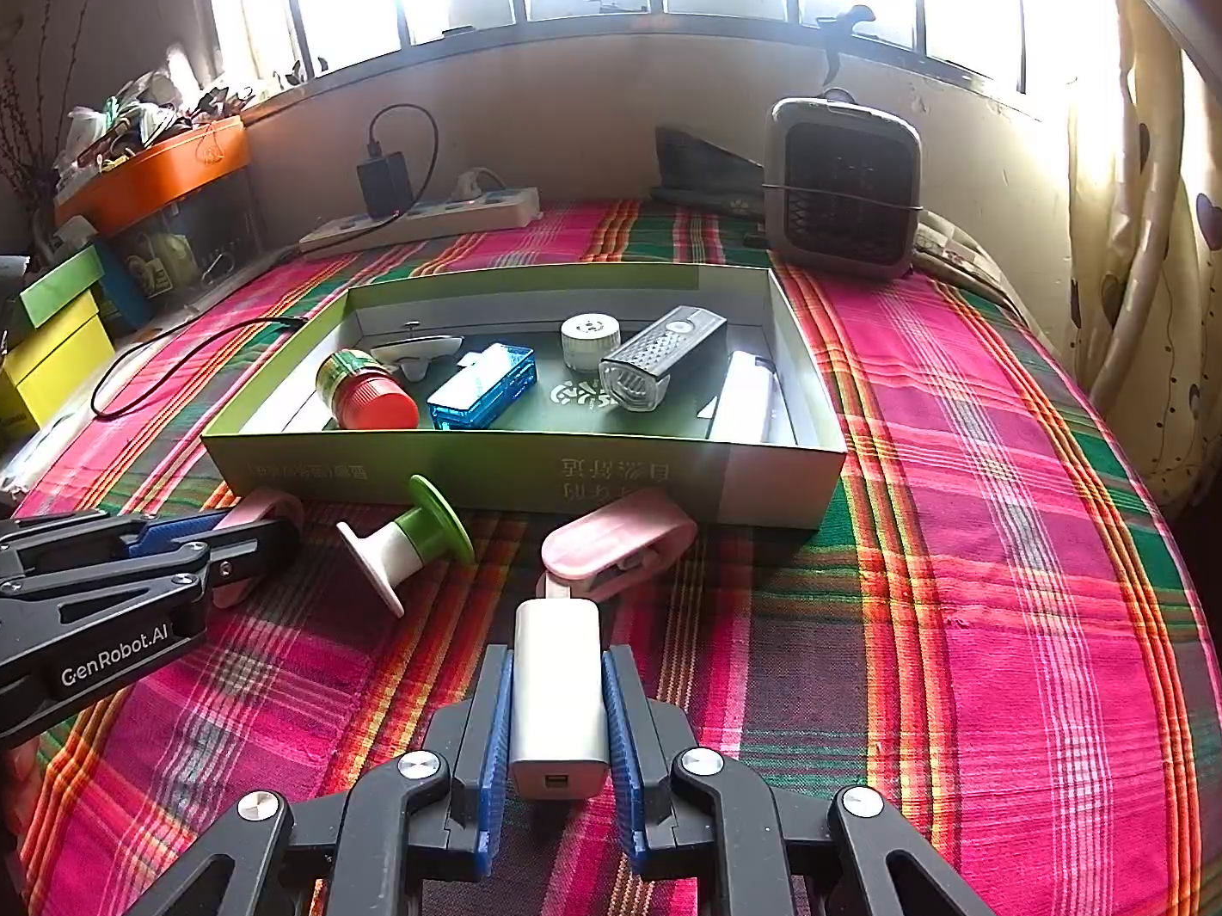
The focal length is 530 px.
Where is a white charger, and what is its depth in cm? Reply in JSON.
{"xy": [557, 741], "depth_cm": 9.7}
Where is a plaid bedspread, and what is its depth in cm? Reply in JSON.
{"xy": [987, 641], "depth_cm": 12.4}
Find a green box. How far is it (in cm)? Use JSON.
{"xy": [271, 439], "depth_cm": 17.4}
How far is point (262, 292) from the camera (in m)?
0.433
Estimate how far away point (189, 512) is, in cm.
21.0
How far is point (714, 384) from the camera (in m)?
0.219
